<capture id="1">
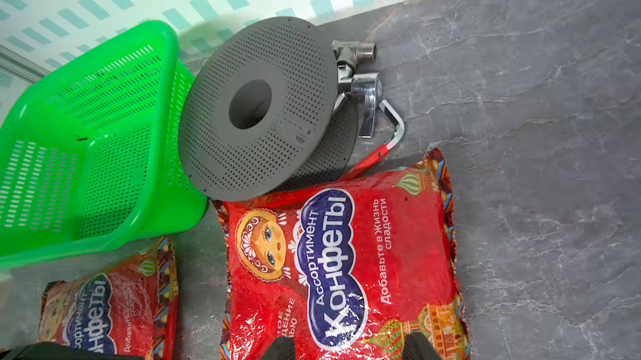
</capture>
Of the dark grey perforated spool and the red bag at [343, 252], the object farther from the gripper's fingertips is the dark grey perforated spool.
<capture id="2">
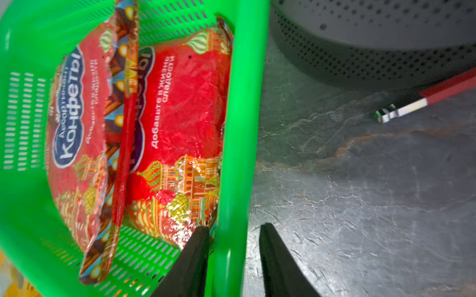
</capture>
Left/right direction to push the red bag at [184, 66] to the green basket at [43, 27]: left.
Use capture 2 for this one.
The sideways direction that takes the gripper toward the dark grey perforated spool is right.
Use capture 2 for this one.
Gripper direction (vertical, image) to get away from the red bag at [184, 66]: down.
